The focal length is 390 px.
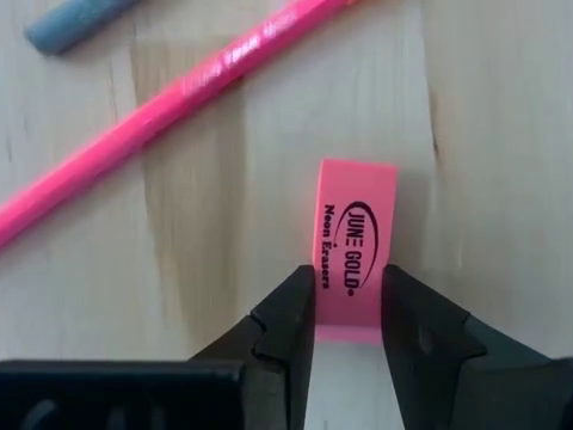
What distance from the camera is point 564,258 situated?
0.106 metres

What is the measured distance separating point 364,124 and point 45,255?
0.307 feet

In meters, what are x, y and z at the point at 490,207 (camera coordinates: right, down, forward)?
(0.058, -0.002, 0.106)

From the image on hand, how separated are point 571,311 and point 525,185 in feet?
0.131

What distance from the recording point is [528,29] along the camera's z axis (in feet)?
0.340

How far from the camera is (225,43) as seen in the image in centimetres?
10.5

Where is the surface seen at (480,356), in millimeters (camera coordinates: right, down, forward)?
(31, 22, 58)

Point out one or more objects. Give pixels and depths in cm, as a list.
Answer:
- pink eraser (353,247): 10.1 cm
- grey stick (81,22): 10.4 cm
- pink pencil (135,126): 10.5 cm

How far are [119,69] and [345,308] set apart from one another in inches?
3.43

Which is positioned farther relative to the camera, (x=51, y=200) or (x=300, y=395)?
(x=51, y=200)

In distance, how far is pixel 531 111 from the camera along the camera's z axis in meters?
0.105

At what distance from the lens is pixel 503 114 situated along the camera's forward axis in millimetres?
105

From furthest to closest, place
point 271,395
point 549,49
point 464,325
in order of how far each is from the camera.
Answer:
point 549,49 → point 464,325 → point 271,395

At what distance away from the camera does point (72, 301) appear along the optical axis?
0.358 feet

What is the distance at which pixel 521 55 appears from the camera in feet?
0.341

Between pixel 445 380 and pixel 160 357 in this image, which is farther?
pixel 160 357

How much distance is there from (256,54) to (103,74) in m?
0.041

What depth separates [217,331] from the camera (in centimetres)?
10.9
